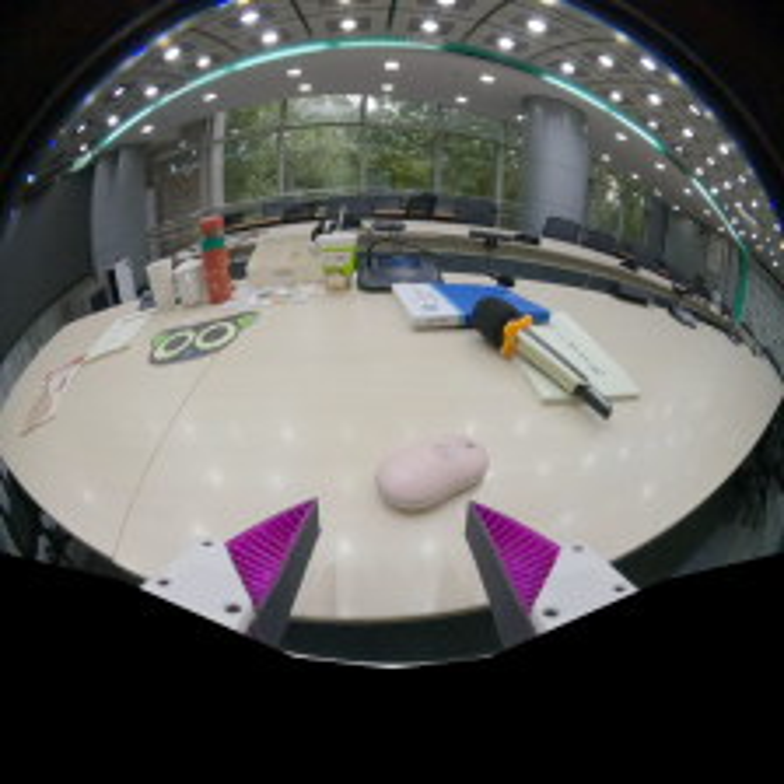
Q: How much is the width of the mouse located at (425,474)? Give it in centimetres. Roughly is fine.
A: Approximately 5 centimetres.
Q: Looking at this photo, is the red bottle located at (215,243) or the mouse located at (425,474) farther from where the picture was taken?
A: That's the red bottle.
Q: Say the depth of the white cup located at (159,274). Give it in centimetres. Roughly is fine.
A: I'd estimate 56 centimetres.
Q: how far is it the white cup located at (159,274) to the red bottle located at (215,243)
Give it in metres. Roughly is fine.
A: The distance is about 0.19 metres.
